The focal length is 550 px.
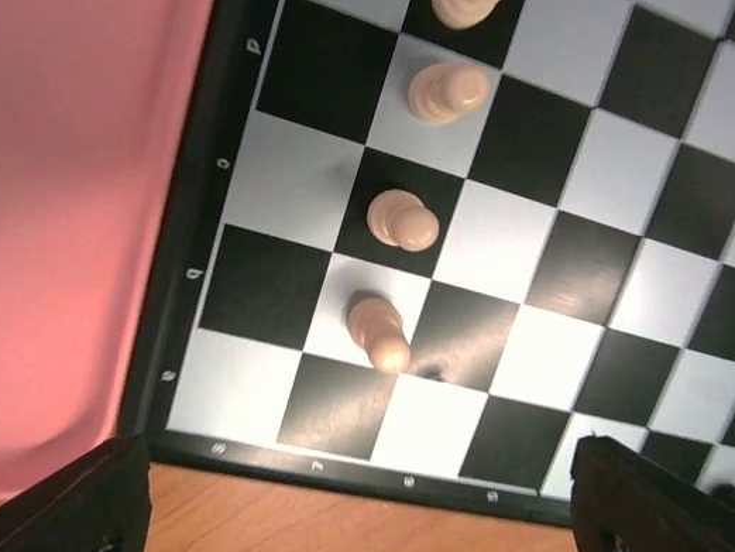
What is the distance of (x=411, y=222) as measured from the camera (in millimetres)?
135

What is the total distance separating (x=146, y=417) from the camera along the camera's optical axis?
161 millimetres

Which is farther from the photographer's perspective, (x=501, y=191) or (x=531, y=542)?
(x=531, y=542)

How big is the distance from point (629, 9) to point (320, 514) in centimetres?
19.1

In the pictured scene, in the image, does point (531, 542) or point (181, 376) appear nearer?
point (181, 376)

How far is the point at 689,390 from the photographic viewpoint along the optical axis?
19.6 cm

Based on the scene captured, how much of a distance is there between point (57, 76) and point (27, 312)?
6.8 cm

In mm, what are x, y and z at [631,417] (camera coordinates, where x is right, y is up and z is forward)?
(92, -49, 194)

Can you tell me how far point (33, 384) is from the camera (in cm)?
16.4

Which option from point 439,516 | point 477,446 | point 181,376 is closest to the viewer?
point 181,376

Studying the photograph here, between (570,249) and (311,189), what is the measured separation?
0.083 meters

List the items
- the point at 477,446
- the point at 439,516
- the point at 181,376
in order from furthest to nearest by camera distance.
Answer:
the point at 439,516 > the point at 477,446 > the point at 181,376

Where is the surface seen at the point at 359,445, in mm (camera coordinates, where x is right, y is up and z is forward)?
(-3, -54, 177)

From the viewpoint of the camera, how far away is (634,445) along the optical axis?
197 millimetres

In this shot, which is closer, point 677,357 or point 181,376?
point 181,376

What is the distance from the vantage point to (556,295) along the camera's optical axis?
177mm

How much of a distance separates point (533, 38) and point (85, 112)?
0.128 meters

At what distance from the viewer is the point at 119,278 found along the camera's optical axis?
15.9cm

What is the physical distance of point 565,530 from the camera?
0.672ft

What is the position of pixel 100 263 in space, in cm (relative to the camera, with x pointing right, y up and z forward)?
(-7.8, 0.4, 16.0)

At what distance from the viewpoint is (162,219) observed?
0.494ft

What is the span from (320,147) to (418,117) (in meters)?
0.028

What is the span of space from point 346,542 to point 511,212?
13.2cm
